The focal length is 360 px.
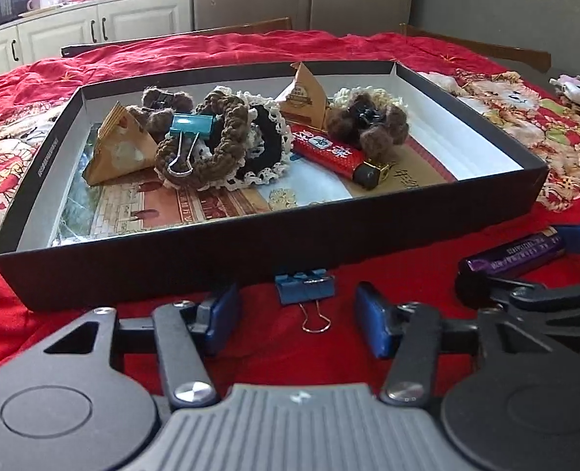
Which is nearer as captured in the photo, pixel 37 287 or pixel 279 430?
pixel 279 430

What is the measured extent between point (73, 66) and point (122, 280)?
45.6 centimetres

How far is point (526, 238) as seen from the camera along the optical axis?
0.183m

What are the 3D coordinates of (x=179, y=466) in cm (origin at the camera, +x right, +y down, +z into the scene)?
(-1.7, 3.5, 4.5)

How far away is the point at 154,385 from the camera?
130 mm

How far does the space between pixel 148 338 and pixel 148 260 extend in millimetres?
53

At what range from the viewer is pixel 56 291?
0.464 feet

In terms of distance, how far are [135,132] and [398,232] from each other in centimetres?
16.8

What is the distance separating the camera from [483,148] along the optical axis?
0.812 ft

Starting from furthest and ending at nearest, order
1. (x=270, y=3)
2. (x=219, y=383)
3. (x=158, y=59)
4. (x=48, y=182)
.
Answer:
(x=270, y=3)
(x=158, y=59)
(x=48, y=182)
(x=219, y=383)

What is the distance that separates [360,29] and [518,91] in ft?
3.584

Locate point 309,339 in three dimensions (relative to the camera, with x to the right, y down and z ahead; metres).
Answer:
(0.008, 0.045, 0.152)

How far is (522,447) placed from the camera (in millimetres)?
42

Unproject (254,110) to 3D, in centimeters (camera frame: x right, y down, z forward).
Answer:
(-2.2, -7.7, 21.5)

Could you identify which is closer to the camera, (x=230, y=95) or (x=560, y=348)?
(x=560, y=348)

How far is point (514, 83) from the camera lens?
435mm

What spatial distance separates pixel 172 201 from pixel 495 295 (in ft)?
0.591

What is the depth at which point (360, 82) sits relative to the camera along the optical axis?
1.107 ft

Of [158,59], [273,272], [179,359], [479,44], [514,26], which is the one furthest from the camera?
[514,26]

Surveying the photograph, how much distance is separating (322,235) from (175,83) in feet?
0.726

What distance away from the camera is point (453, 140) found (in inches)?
10.63

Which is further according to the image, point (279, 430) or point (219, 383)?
point (219, 383)

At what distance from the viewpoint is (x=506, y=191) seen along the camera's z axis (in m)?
0.186
